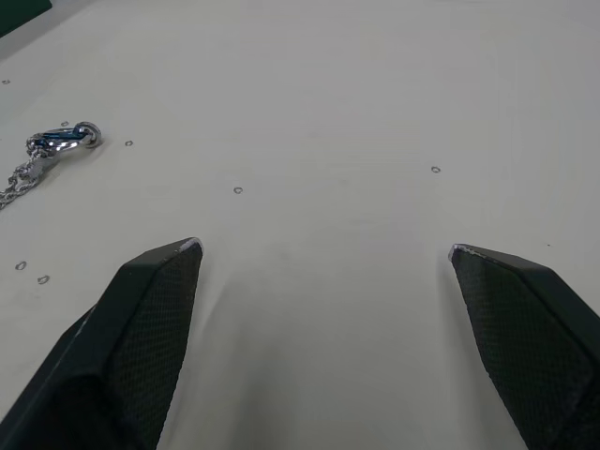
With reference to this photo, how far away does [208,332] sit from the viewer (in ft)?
0.325

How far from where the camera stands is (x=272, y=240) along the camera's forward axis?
11.7cm

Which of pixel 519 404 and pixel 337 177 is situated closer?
pixel 519 404

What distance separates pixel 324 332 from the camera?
98 millimetres

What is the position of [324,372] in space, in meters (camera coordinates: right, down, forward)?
(0.006, 0.036, 0.092)

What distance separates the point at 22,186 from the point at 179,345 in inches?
4.11

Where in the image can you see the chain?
(37, 159)

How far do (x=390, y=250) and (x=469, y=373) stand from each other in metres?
0.039

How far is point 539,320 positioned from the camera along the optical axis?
6.6cm

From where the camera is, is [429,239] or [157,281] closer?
[157,281]

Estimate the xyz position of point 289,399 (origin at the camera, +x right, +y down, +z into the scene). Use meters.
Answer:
(-0.003, 0.041, 0.088)

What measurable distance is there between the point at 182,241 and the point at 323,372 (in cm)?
5.0

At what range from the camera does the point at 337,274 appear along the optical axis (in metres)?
0.109

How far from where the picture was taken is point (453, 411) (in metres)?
0.084

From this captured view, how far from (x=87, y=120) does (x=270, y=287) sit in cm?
12.4

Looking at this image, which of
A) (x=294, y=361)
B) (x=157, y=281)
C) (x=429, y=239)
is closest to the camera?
(x=157, y=281)

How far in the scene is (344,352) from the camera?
0.095 m

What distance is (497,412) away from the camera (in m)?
0.083
